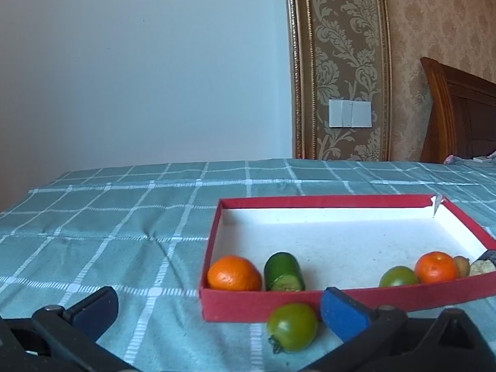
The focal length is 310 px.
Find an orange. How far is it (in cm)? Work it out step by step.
Pixel: (234, 273)
Edge pixels: (206, 273), (259, 273)
Apparent span = 259 - 206 = 53 px
Physical span ≈ 4.0 cm
Distance from the camera = focal length · physical span / apparent span = 310 · 4.0 / 53 = 23.4 cm
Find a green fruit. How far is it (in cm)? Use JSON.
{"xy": [292, 327], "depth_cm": 18.9}
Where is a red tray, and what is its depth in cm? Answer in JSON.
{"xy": [382, 297], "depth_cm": 20.6}
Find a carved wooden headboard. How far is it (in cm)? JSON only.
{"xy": [470, 114], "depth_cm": 96.5}
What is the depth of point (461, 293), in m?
0.203
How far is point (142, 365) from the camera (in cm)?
19.2
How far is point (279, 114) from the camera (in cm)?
88.8
